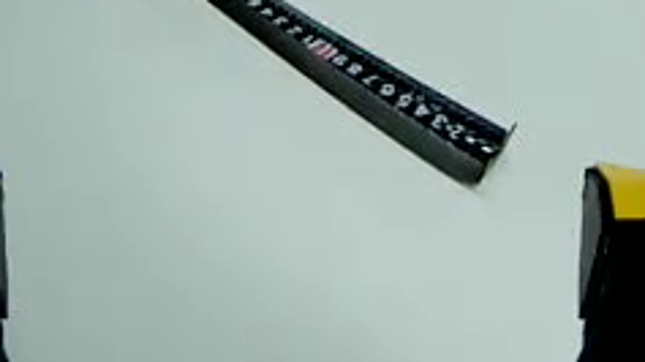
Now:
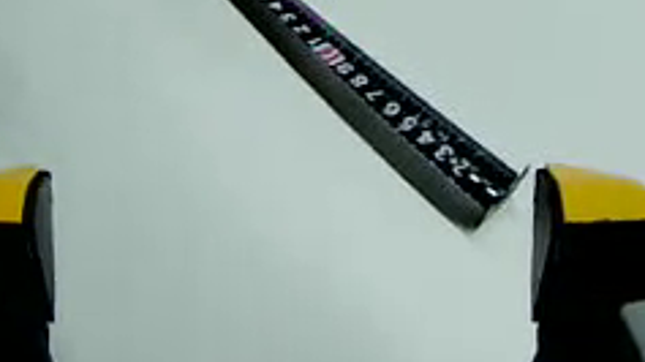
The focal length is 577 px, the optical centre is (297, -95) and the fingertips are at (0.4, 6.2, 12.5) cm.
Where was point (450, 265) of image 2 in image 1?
[459, 218]
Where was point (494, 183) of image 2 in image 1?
[488, 141]
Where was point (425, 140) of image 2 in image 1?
[421, 112]
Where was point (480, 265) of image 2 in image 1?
[485, 215]
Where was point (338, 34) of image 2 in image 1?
[328, 30]
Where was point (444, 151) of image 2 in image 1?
[439, 119]
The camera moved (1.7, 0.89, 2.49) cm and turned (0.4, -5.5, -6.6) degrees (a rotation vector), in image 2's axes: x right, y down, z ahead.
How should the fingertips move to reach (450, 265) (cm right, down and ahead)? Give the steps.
Same point in image 1: (459, 218)
Lens distortion: too large to triangulate
Depth by eye: about 18.0 cm
Right of the camera: about 5.7 cm
Down from the camera: about 13.5 cm
From the fingertips = (right, down, depth) - fingertips = (5.7, 13.5, 18.0) - (0.4, 6.2, 12.5) = (5.3, 7.3, 5.5) cm
Is that point where the fingertips would close? no
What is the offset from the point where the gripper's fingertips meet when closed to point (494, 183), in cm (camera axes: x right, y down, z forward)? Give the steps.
Same point in image 1: (488, 141)
Lens distortion: too large to triangulate
Depth by eye: about 19.3 cm
Right of the camera: about 7.5 cm
Down from the camera: about 10.6 cm
From the fingertips = (right, down, depth) - fingertips = (7.5, 10.6, 19.3) - (0.4, 6.2, 12.5) = (7.1, 4.4, 6.8) cm
Is that point where the fingertips would close? no
